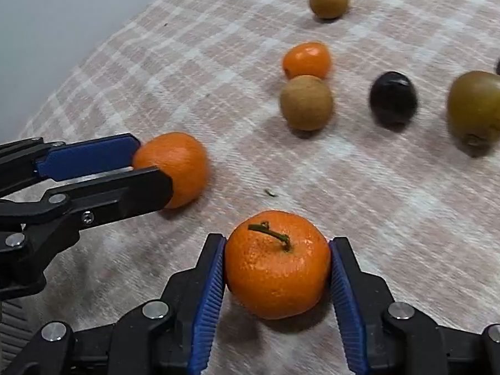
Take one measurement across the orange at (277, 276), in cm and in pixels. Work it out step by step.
Physical size ≈ 3.6 cm
Opposite edges: (277, 210), (277, 319)
Size in pixels = 319 - 210 = 109 px
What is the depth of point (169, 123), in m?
0.208
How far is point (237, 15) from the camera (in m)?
0.262
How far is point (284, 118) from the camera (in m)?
0.168
